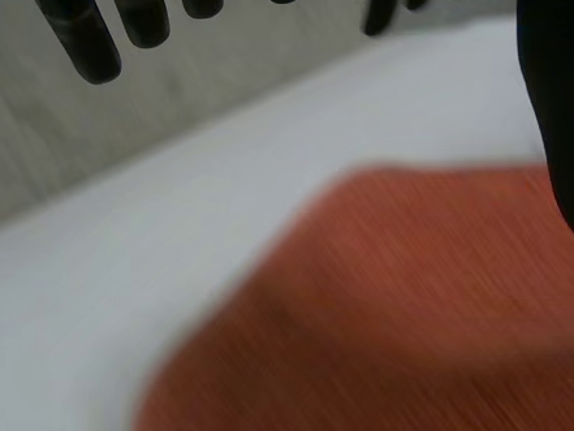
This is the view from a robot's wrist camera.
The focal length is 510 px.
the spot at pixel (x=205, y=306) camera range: 31.2 cm
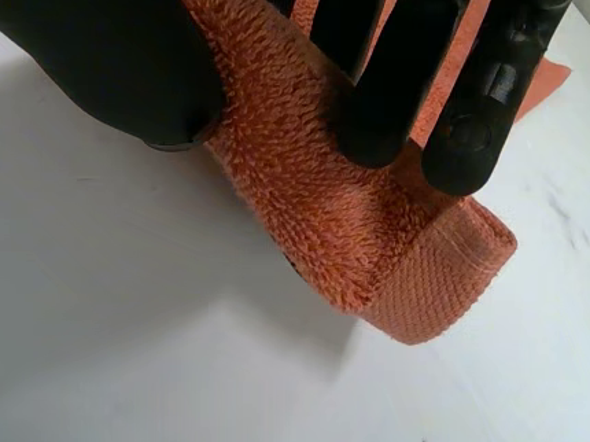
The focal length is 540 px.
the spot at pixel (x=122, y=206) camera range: 14.2 cm
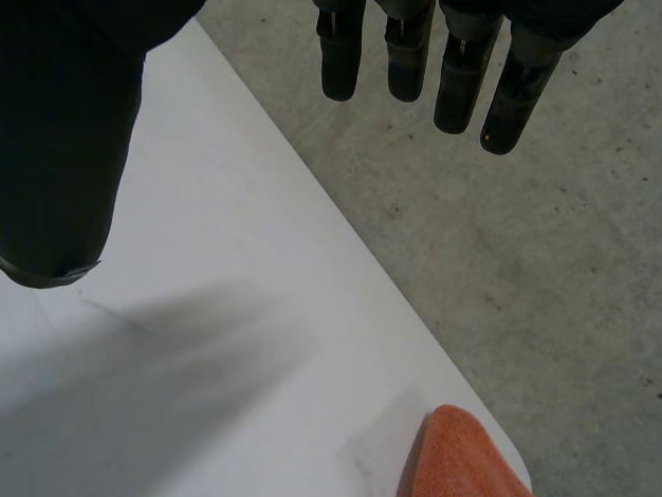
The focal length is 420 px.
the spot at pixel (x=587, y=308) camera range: 59.6 cm
